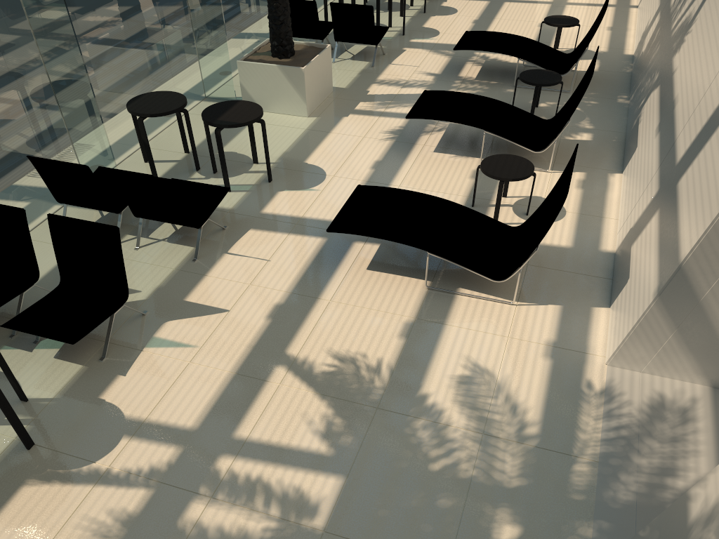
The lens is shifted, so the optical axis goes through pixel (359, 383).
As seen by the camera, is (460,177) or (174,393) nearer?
(174,393)

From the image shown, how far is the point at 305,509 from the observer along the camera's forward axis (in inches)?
161

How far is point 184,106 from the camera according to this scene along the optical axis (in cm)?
699

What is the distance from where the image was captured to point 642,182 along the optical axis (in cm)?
614

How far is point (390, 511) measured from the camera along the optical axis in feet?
13.3

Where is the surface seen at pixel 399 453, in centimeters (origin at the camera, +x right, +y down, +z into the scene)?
(29, 50, 441)

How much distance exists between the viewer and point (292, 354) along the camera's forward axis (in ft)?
16.9

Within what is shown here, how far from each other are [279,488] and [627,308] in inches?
124

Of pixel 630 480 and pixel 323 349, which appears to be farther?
pixel 323 349

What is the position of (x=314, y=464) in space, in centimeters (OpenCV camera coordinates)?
(-32, 57, 435)

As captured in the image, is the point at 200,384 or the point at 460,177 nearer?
the point at 200,384

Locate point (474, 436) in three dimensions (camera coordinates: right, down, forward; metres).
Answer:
(0.85, 0.39, 4.51)

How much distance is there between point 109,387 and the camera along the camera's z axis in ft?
16.1

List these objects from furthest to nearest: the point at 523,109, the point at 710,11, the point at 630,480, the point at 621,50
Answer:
the point at 621,50 > the point at 523,109 > the point at 710,11 > the point at 630,480

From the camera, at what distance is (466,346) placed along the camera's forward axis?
5193 millimetres

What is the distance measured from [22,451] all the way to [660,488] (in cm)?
452

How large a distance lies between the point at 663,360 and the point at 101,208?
214 inches

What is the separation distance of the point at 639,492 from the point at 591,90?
7.28 m

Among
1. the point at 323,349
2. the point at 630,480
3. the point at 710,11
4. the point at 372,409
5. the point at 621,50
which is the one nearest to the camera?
the point at 630,480

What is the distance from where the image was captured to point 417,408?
15.4 feet

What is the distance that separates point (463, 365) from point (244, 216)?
3.18 meters

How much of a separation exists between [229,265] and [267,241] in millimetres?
540

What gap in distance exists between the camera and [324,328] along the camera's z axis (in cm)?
538
